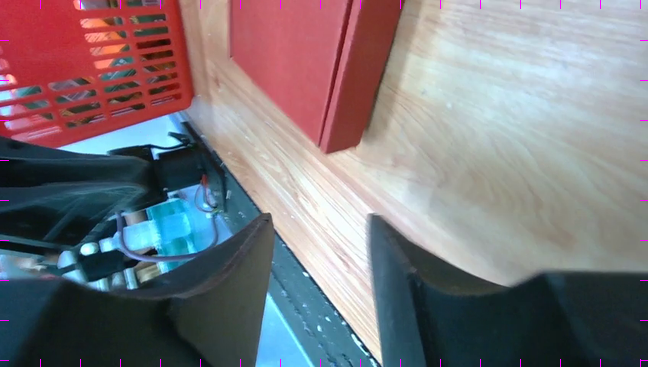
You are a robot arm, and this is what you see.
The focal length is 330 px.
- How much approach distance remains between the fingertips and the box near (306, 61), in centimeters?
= 6.3
